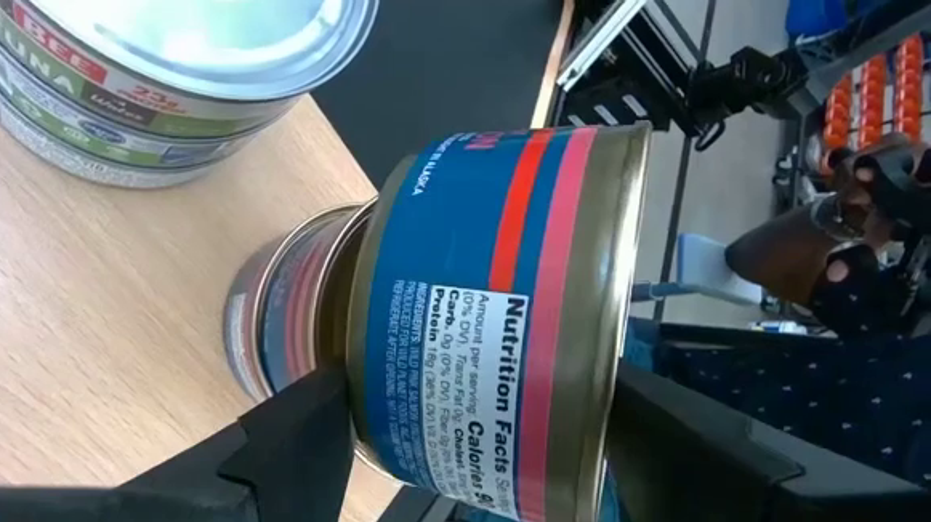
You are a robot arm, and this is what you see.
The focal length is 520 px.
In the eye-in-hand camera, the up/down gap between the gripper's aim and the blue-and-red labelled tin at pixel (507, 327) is 21 millimeters up.
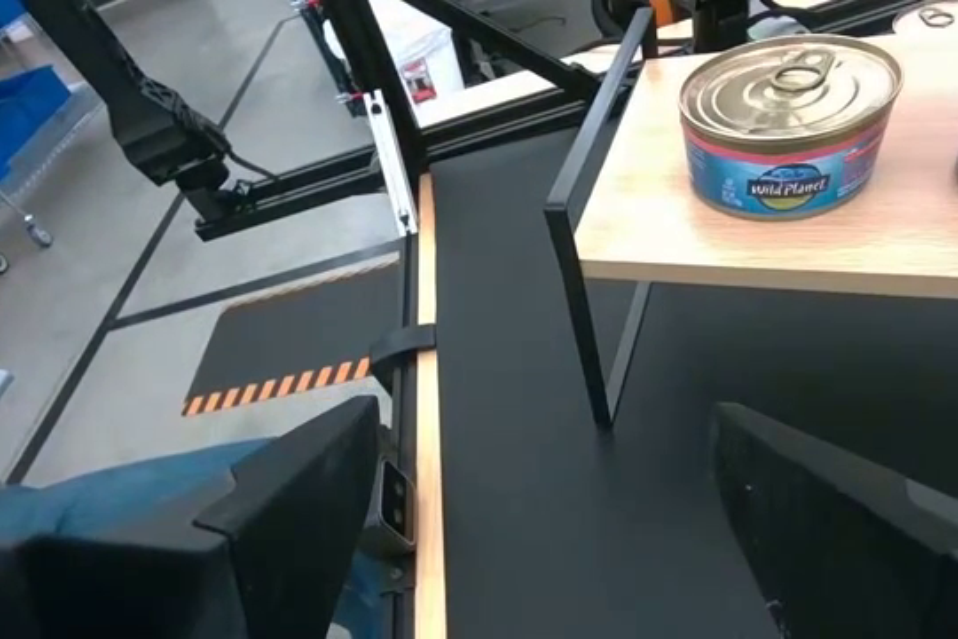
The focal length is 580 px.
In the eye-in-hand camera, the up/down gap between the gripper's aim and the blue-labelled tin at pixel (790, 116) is 53 millimeters up.
